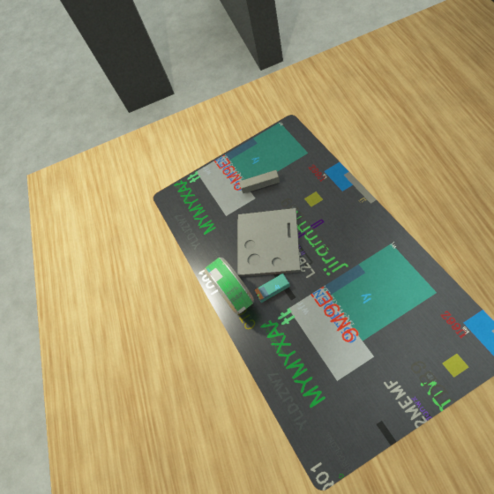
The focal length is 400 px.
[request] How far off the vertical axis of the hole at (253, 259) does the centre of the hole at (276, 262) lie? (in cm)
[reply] 4 cm.
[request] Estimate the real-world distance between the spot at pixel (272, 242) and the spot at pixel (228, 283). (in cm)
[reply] 13 cm.
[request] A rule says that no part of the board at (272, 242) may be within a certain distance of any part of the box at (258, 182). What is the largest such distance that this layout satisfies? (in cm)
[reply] 5 cm.
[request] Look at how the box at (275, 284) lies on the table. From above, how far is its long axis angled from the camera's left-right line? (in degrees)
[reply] 28 deg.
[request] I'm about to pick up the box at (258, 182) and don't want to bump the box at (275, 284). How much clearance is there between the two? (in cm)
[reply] 18 cm.
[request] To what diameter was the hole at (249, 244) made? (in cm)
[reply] 2 cm.
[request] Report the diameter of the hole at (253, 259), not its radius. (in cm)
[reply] 2 cm.
